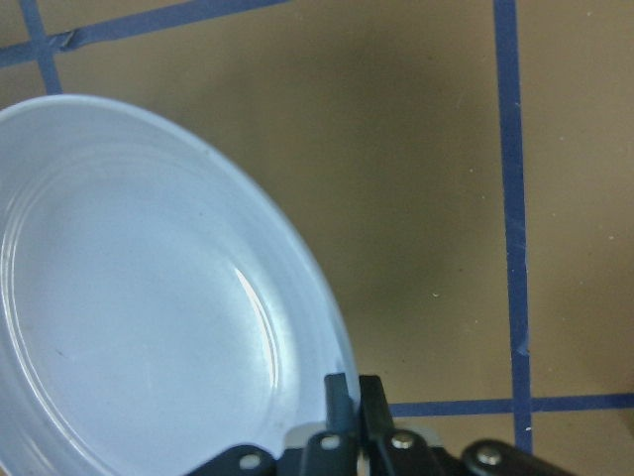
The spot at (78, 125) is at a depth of 16.6 cm.
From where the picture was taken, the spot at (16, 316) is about 20.2 cm away.
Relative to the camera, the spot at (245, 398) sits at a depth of 19.2 cm.
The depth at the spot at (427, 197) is 24.0 cm.
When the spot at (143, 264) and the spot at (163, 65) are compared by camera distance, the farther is the spot at (163, 65).
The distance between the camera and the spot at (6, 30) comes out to 24.8 cm.
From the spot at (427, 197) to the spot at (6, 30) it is 24.6 cm.
